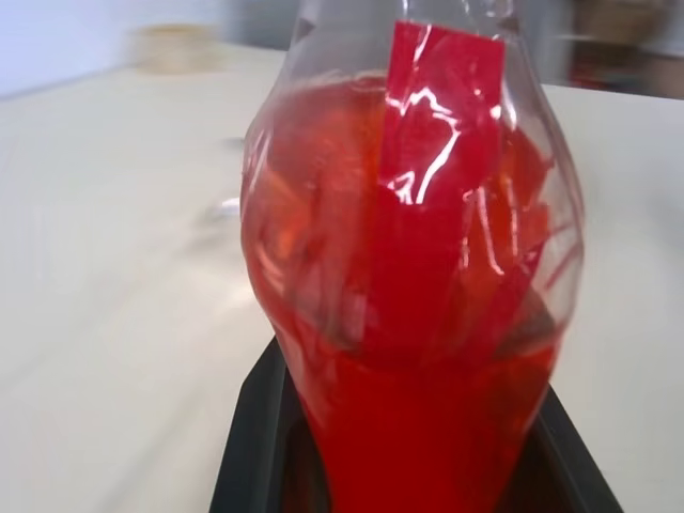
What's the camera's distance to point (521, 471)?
6.4 cm
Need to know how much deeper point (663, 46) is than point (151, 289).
67.7 cm
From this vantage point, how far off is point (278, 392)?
6.5 cm
